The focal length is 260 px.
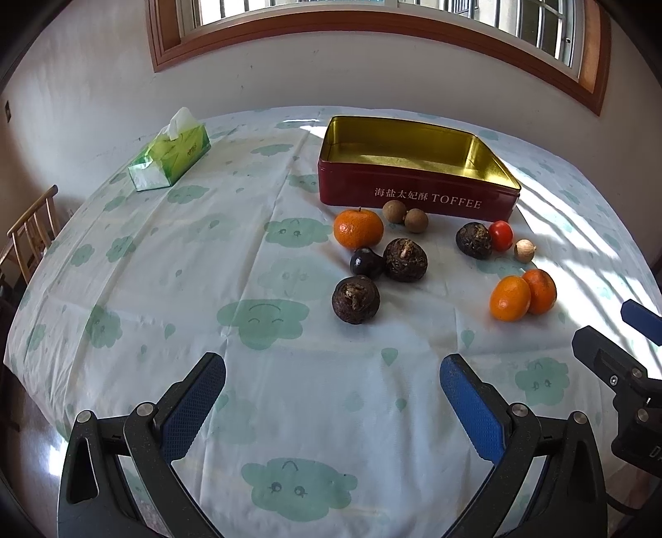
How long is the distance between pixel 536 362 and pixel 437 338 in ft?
0.323

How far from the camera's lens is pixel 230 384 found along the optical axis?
0.154 metres

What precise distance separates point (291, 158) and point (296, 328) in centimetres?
27.0

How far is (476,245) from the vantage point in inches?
8.11

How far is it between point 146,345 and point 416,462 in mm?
221

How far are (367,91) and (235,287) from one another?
2.194 ft

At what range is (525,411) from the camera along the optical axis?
5.9 centimetres

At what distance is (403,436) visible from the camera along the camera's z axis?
13.2cm

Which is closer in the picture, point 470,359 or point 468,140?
point 470,359

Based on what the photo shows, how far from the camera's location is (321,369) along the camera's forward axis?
162 millimetres

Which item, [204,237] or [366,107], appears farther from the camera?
[366,107]

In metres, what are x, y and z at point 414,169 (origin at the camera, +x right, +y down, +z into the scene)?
(0.080, -0.107, 0.221)

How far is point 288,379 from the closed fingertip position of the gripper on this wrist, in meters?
0.050

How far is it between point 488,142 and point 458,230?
1.232 ft

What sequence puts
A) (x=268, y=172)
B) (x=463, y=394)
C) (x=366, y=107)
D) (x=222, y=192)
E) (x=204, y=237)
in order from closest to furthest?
(x=463, y=394)
(x=204, y=237)
(x=222, y=192)
(x=268, y=172)
(x=366, y=107)

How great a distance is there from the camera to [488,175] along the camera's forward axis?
0.298 metres

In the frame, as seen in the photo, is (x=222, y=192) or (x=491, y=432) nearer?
(x=491, y=432)

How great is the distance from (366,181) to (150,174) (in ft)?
1.094

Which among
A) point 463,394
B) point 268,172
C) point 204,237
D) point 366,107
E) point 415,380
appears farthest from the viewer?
point 366,107

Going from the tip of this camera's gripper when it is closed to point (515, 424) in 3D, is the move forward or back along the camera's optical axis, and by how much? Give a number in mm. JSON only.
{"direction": "back", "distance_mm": 76}

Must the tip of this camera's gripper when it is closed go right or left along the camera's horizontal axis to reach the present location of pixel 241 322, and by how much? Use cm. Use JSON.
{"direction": "left", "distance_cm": 6.9}

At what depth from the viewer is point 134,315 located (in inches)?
7.27

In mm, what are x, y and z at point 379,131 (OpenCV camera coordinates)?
(73, -232, 344)

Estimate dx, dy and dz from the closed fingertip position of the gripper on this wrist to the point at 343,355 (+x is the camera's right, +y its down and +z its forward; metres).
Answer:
(0.007, 0.016, 0.037)

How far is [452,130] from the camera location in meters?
0.322

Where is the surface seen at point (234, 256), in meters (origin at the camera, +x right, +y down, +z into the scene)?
(-0.091, -0.022, 0.224)

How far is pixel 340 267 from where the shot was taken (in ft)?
0.702
